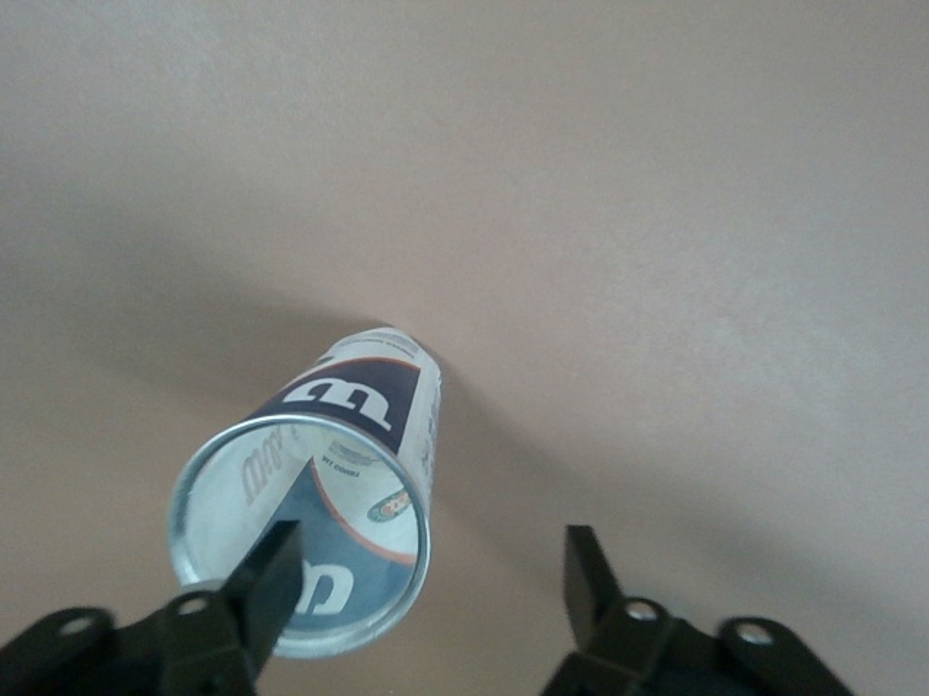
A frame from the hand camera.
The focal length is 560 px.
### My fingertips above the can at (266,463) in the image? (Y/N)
N.

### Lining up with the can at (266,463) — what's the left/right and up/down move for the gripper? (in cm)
Approximately 6.5 centimeters to the left and 1.8 centimeters up.

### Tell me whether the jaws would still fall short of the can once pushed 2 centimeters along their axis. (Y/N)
Y

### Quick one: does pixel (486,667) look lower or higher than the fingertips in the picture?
In the picture, pixel (486,667) appears lower than the fingertips.

